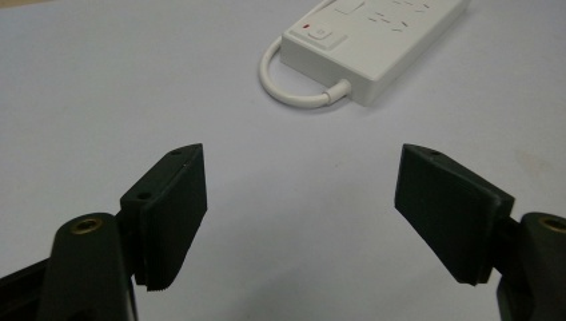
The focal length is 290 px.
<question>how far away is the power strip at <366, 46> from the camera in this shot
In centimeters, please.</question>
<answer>It's roughly 22.1cm from the lens.</answer>
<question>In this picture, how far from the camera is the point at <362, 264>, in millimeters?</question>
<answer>Close to 149mm.</answer>
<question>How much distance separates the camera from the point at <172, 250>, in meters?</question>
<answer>About 0.078m from the camera.</answer>
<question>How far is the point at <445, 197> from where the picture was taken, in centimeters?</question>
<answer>The depth is 8.5cm.</answer>
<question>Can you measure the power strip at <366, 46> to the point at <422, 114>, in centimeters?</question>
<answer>Estimated: 6.7cm.</answer>
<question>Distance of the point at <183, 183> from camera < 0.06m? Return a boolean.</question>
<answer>False</answer>
